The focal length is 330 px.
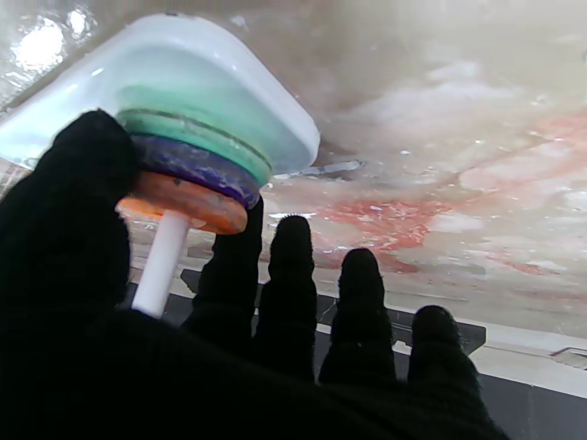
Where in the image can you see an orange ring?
(189,203)

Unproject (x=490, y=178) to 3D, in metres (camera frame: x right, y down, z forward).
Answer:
(0.075, -0.016, 0.135)

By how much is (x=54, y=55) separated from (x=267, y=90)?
0.249 feet

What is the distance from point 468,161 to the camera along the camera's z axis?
12.8 centimetres

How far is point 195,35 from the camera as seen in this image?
0.269 ft

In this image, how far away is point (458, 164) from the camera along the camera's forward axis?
130mm

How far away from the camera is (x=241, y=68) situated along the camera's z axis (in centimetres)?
8.6

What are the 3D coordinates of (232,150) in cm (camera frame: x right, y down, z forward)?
(-1.9, -2.1, 9.9)

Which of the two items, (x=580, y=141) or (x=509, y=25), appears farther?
(x=580, y=141)

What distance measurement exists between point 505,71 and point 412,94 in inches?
0.88

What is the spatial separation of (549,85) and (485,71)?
0.056ft

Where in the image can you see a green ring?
[194,126]

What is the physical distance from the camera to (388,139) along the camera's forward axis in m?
0.12

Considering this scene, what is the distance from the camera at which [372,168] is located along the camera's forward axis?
5.62 inches

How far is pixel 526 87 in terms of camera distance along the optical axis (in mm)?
89

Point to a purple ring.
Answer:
(202, 167)

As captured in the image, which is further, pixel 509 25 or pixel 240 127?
pixel 240 127

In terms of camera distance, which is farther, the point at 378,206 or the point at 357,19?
the point at 378,206

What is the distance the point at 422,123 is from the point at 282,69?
50mm

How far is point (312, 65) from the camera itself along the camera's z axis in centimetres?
9.1
